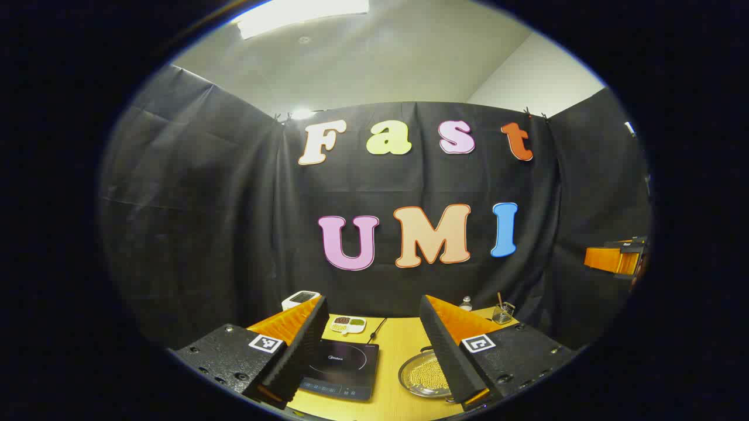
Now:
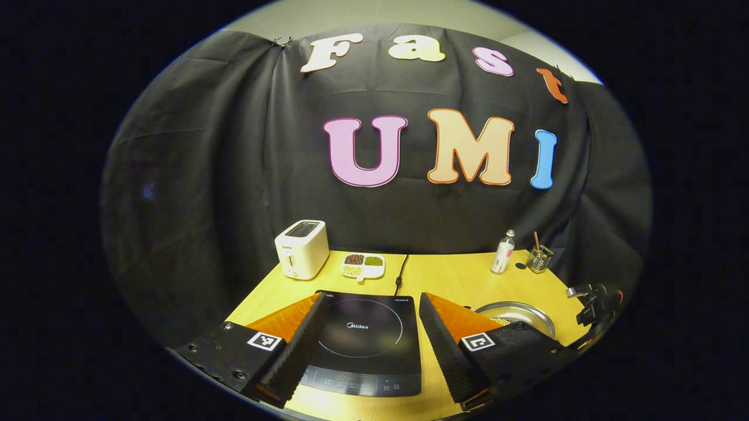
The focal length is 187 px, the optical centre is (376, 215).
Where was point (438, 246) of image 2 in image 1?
[411, 312]
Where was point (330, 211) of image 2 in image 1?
[324, 285]
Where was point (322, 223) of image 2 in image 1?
[317, 294]
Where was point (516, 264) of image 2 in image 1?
hidden
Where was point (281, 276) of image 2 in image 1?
hidden
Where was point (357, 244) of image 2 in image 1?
[346, 309]
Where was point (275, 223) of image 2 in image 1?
[281, 291]
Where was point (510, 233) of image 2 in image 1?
[466, 298]
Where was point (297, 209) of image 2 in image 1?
[299, 282]
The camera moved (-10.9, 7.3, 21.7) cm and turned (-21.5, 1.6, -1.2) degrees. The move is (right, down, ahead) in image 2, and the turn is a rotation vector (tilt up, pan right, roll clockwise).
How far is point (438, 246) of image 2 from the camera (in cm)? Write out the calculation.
Match in image 1: (411, 312)
Lens distortion: too large to triangulate
Estimated depth ≈ 71.6 cm
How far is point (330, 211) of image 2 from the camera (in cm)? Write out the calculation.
Match in image 1: (324, 285)
Lens distortion: too large to triangulate
Estimated depth ≈ 70.8 cm
